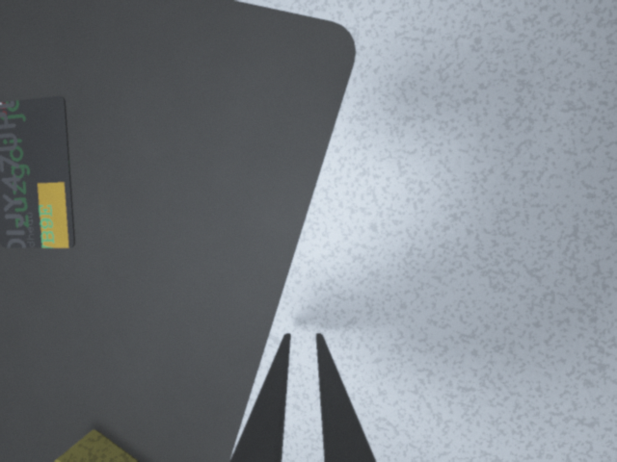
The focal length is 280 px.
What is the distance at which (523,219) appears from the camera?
0.123 meters

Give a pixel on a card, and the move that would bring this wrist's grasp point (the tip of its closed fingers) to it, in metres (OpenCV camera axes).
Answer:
(35,174), offset (-0.157, -0.083, 0.032)

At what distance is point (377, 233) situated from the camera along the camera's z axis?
0.441 feet

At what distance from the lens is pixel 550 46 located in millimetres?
117

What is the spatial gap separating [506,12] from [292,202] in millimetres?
122

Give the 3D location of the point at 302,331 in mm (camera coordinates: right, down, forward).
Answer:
(-3, 51, 144)

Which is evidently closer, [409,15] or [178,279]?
[409,15]

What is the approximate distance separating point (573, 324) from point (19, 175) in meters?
0.298

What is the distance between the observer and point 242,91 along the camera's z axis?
5.55 inches

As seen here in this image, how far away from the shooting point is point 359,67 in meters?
0.131

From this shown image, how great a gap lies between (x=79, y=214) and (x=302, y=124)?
0.451ft

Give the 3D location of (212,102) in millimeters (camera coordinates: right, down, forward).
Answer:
(-49, -66, 144)

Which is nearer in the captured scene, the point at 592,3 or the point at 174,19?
the point at 592,3

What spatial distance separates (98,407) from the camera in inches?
6.65

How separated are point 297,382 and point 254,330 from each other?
0.034m

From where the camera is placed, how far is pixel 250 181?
14.3 centimetres

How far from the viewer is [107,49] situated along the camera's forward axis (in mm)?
153
